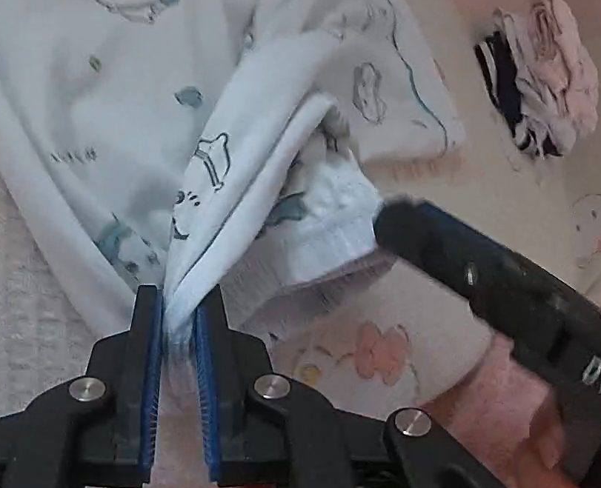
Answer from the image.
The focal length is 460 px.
What depth would a depth sensor at the camera report for the spot at [258, 161]?
around 14.2 cm
Can you estimate how far the spot at [393, 191] is from the spot at [320, 374]?
around 12.8 cm
How far away from the viewer does the spot at [216, 362] sit?
around 10.0 cm
Of the spot at [259, 357] and the spot at [88, 438], is the latter farther from the camera? Answer yes or no.
no
what is distance between the spot at [136, 370] and the spot at [259, 357]
around 2.8 cm
What depth does the camera see the spot at [136, 370] at?
around 9.3 cm
